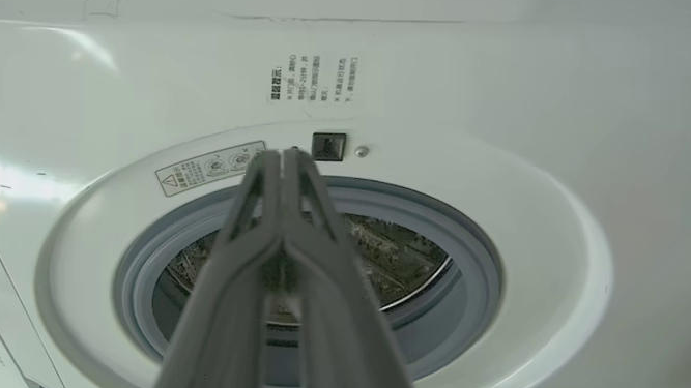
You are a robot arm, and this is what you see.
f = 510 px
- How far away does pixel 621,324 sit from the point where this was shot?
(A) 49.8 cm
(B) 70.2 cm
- A
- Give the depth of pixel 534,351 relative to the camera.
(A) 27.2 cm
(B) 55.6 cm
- B
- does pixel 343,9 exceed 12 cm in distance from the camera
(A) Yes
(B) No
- A
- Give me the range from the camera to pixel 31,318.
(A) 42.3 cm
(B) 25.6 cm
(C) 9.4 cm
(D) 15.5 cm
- A
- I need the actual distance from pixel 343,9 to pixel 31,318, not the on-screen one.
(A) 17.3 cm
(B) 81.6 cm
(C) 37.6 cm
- C
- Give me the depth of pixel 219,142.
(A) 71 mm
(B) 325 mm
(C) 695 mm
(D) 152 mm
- B
